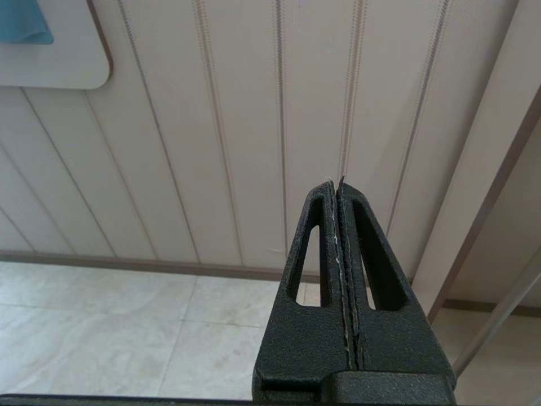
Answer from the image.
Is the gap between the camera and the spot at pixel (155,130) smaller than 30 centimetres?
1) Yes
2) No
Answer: 2) No
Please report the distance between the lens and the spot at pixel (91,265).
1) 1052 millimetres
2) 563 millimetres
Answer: 1) 1052 millimetres
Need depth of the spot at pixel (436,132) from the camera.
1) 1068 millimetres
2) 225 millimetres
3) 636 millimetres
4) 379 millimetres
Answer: 3) 636 millimetres
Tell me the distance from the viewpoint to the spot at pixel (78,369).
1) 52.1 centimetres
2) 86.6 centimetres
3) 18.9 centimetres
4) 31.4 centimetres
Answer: 2) 86.6 centimetres
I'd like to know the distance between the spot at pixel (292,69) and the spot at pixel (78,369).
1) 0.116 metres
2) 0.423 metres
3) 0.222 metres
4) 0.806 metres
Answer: 4) 0.806 metres
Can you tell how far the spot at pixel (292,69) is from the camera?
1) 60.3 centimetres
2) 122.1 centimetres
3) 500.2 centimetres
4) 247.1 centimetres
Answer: 1) 60.3 centimetres
